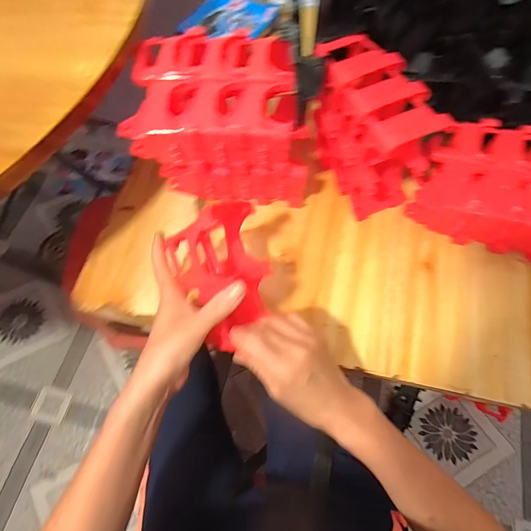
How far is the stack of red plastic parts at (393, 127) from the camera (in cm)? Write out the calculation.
Edges: (363, 34), (363, 219)
True span ≈ 23.9 cm
Apparent span = 219 - 34 = 185 px
Focal length ≈ 340 px
Depth = focal length × true span / apparent span = 340 × 23.9 / 185 = 43.9 cm
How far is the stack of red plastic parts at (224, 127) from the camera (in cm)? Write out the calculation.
Edges: (117, 130), (308, 130)
True span ≈ 24.6 cm
Apparent span = 308 - 117 = 191 px
Depth = focal length × true span / apparent span = 340 × 24.6 / 191 = 43.8 cm
